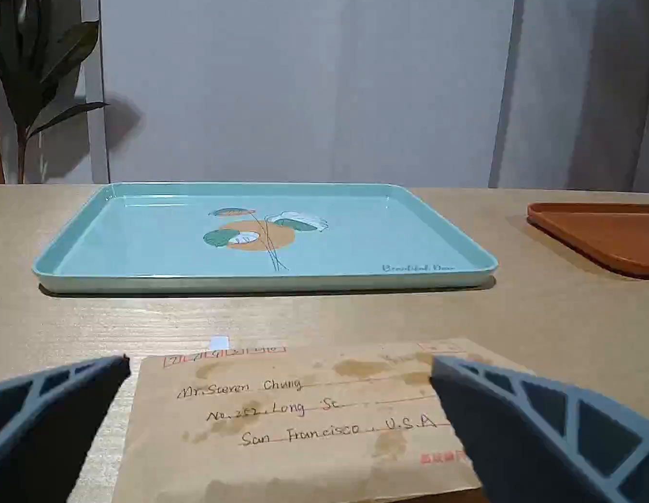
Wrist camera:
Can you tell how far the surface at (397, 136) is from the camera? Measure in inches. 59.5 in
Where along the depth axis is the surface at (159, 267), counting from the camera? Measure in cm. 34.2 cm
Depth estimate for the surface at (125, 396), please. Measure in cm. 21.7 cm
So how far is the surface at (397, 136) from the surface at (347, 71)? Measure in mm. 263 mm
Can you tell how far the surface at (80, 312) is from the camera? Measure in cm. 28.0 cm
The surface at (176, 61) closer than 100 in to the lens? yes
